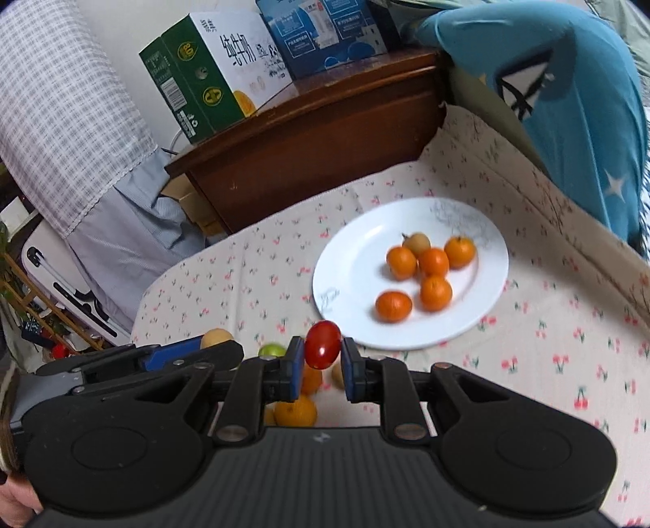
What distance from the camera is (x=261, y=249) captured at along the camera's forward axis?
43.8 centimetres

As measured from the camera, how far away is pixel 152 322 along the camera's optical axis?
0.432 m

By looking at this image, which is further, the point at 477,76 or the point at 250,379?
the point at 477,76

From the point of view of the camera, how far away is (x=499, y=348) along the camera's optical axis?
0.672 feet

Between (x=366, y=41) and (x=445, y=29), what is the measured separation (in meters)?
0.250

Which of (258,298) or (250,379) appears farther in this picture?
(258,298)

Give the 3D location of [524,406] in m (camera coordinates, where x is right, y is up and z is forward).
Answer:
(0.050, -0.033, 0.057)

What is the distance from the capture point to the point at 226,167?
0.472 meters

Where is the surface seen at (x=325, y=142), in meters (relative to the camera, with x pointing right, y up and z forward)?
(0.006, 0.202, 0.439)

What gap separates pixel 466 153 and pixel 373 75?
16.5 centimetres

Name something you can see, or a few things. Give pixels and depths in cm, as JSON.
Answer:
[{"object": "cherry-print cloth", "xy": [549, 325], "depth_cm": 19.4}, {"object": "red cherry tomato", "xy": [323, 344], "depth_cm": 14.4}, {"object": "white plate", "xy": [354, 260], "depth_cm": 34.0}]

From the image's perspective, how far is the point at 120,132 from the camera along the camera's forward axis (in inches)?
21.93

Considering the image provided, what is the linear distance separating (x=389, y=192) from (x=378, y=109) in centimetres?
13.0

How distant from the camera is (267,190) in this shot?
50.4 centimetres

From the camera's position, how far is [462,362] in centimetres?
21.3

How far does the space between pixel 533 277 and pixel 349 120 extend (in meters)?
0.333

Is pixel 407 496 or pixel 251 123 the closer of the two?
pixel 407 496

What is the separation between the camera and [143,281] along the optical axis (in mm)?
686
